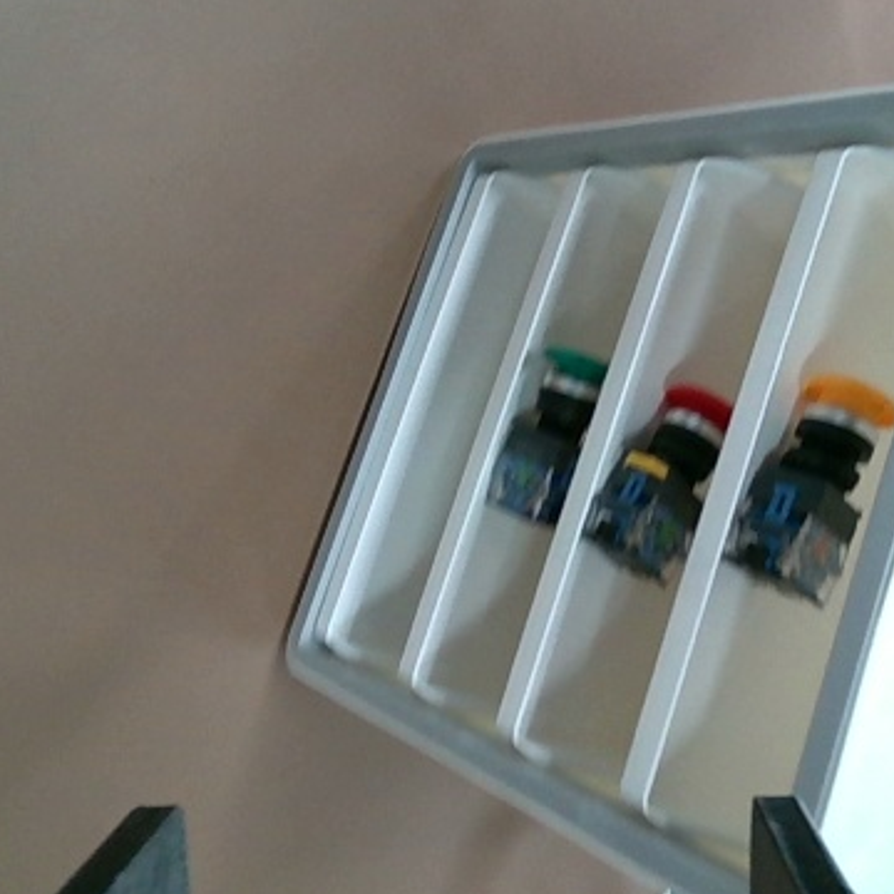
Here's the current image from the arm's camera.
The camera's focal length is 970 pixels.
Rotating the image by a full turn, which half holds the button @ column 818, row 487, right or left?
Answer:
right
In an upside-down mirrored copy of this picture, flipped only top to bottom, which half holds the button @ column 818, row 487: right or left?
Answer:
right
